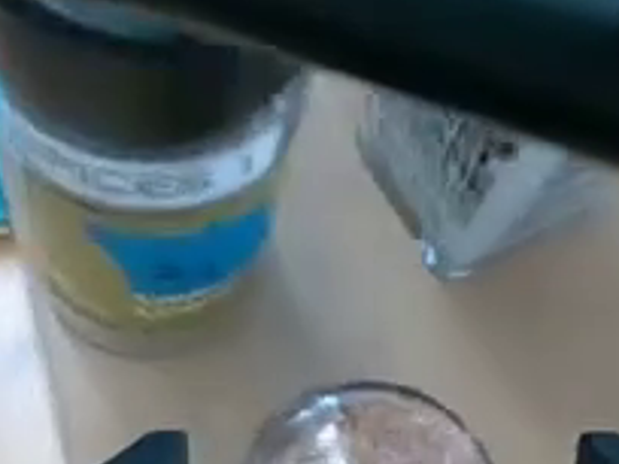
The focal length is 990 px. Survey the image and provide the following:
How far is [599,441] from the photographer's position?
3.99 inches

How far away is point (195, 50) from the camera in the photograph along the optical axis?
0.336ft

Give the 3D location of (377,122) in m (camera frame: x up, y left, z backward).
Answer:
(0.022, -0.014, -0.202)

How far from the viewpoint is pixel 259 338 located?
19.5 cm

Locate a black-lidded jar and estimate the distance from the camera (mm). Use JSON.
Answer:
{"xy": [141, 153], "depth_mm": 116}

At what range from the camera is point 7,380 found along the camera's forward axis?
330 millimetres

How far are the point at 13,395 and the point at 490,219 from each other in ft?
0.679

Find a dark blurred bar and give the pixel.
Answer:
(581,43)

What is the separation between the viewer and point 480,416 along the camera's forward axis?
19.6 cm

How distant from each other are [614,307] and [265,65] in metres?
0.127

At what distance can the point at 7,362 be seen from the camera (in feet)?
1.090

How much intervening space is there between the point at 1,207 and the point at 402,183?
0.183 metres

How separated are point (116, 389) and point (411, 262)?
6.6 centimetres

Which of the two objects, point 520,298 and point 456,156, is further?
point 520,298

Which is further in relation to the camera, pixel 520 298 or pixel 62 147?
pixel 520 298

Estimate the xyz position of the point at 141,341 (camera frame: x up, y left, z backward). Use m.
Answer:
(-0.021, 0.031, -0.181)

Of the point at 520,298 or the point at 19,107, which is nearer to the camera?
the point at 19,107

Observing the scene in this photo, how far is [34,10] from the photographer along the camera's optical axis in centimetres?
10.1

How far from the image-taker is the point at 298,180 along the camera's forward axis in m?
0.211
